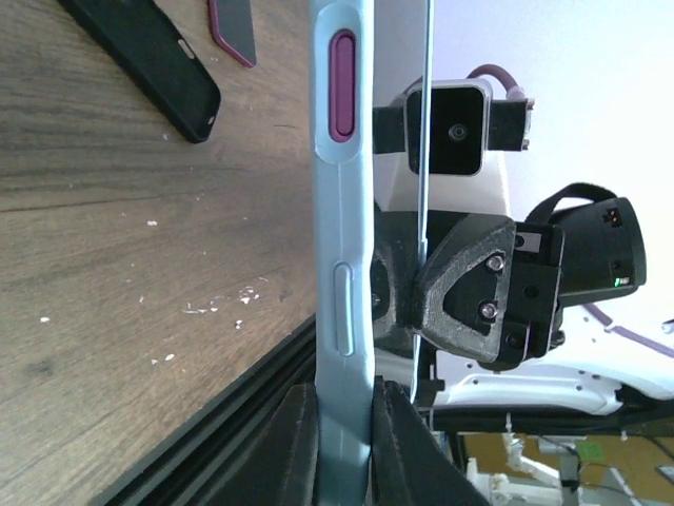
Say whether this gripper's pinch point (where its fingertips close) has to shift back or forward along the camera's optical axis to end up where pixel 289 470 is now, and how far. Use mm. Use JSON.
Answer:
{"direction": "back", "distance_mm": 36}

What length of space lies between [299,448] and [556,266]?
0.172 m

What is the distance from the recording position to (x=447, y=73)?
703 millimetres

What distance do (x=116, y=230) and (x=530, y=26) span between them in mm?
676

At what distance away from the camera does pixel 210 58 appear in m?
0.417

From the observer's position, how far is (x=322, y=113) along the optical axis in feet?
0.247

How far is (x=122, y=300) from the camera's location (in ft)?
0.941

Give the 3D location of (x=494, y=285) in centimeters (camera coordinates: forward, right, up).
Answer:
(18.2, 6.8, -1.3)

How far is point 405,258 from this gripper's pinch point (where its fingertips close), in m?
0.068

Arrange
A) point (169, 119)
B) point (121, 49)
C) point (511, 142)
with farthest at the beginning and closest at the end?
point (169, 119) > point (121, 49) > point (511, 142)

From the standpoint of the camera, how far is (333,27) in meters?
0.072

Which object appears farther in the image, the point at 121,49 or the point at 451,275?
the point at 121,49

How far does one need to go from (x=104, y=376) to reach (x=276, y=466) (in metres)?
0.258

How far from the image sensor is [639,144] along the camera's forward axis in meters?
0.627

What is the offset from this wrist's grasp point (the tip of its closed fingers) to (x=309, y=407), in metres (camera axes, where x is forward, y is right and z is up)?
(-0.015, -0.007, 0.005)

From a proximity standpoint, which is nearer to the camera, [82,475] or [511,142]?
[511,142]

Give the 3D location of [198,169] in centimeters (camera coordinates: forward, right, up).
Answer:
(37.9, -13.2, 8.0)

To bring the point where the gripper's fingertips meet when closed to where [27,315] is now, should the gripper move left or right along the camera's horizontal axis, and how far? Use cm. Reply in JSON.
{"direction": "left", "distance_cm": 17.7}

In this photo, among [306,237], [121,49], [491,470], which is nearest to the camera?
[121,49]

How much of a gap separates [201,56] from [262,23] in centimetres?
16.7

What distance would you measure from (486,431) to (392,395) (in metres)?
0.826

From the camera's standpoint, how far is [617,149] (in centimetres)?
63.8

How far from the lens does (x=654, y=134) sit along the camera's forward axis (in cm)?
61.8

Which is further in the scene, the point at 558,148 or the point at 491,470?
the point at 491,470

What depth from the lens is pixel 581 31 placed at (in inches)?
24.62

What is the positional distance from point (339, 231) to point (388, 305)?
0.065m

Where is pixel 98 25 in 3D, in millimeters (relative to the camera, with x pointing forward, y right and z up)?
(287, -171, 162)
